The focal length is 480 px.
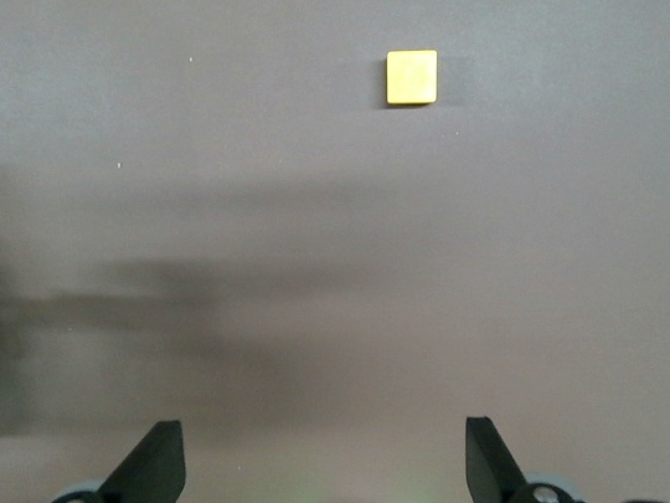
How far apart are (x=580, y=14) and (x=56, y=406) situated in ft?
2.722

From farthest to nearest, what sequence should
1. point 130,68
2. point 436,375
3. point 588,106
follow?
point 436,375
point 130,68
point 588,106

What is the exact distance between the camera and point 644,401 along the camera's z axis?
592 mm

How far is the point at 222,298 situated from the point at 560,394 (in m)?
0.451

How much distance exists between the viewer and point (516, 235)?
55.6 cm

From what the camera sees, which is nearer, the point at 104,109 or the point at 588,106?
the point at 588,106

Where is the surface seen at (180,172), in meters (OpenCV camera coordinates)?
(-0.185, -0.095, 0.583)

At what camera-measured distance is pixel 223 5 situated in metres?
0.528

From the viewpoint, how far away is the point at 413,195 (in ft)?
1.832

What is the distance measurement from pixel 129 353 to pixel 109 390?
69 millimetres

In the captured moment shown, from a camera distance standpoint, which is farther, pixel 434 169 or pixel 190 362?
pixel 190 362

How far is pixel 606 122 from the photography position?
0.512m

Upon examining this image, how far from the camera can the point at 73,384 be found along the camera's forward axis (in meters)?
0.681

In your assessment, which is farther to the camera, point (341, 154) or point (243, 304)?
point (243, 304)

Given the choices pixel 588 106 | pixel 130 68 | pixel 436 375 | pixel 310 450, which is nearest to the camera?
pixel 588 106

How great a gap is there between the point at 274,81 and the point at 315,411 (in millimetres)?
423

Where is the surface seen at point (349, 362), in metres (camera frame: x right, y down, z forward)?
(0.019, 0.144, 0.624)

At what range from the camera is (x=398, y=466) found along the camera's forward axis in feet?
2.157

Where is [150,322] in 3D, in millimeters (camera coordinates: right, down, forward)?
(-242, 93, 642)

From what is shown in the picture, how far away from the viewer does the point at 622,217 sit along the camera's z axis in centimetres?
53.7

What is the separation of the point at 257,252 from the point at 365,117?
20.9 cm

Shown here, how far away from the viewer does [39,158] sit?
599 millimetres

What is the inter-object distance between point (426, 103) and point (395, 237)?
157 millimetres
